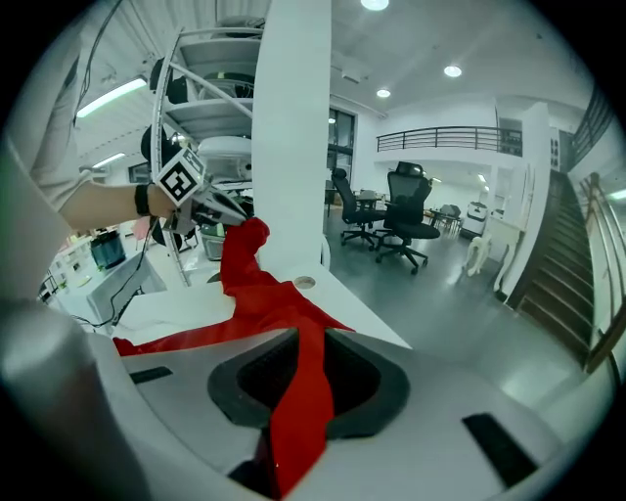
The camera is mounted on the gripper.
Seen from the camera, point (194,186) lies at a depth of 19.5 centimetres.
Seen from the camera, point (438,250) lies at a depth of 203.6 centimetres.
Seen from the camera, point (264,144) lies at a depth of 44.3 centimetres.
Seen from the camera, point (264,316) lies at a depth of 25.5 centimetres.
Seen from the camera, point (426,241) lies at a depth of 242.1 centimetres.
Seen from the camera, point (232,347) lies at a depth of 6.5 centimetres.
